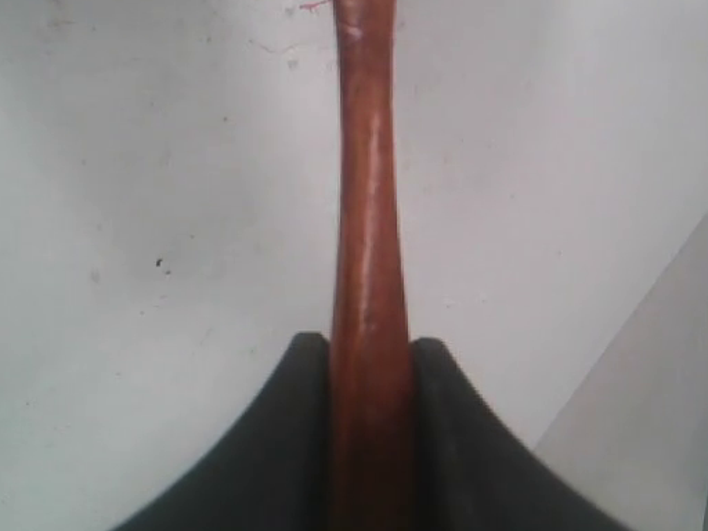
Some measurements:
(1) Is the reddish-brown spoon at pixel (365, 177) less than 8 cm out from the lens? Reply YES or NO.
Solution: NO
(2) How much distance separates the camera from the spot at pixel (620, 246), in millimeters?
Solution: 523 mm
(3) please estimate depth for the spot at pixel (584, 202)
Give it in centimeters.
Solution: 46.2 cm
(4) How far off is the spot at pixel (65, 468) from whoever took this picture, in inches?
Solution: 9.7 in
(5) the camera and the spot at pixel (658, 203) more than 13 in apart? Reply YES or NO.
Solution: YES
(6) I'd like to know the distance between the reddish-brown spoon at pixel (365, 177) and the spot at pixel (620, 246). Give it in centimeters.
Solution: 46.4 cm
